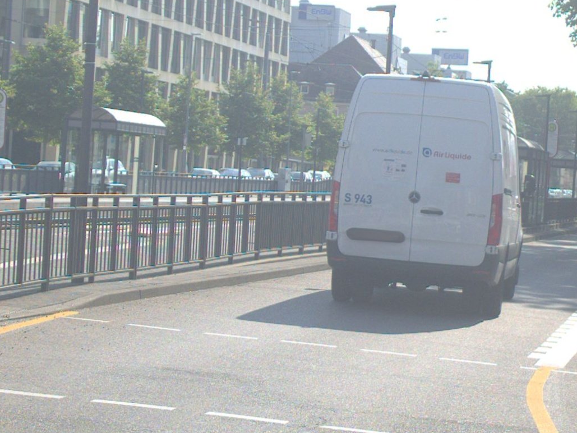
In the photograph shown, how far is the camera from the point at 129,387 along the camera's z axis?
1243 centimetres

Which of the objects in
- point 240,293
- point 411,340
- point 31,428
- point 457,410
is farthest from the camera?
point 240,293

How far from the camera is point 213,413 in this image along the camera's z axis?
447 inches

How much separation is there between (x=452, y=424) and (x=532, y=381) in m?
3.22

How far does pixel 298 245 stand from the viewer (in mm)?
28514

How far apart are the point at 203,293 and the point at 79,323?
478 cm

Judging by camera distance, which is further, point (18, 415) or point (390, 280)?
point (390, 280)

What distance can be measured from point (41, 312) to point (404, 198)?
17.9ft

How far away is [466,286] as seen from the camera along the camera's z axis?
21991 mm

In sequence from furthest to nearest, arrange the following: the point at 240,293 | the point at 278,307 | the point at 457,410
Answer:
the point at 240,293
the point at 278,307
the point at 457,410

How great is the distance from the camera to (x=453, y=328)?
19563mm

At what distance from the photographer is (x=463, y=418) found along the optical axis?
40.0ft

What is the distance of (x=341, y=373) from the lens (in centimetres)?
1419

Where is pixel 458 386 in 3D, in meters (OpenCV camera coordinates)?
(1.25, 1.24, 14.10)

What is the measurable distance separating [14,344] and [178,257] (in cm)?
843

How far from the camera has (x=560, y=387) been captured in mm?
14619

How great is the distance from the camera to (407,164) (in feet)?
68.5

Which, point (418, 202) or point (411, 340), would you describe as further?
point (418, 202)

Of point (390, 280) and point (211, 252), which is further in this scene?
point (211, 252)

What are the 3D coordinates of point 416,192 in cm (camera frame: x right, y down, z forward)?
(139, -26, 2082)

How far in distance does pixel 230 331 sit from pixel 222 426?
19.0ft

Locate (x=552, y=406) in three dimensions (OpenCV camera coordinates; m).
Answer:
(1.83, 1.31, 13.34)

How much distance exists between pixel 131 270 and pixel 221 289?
1.33 meters
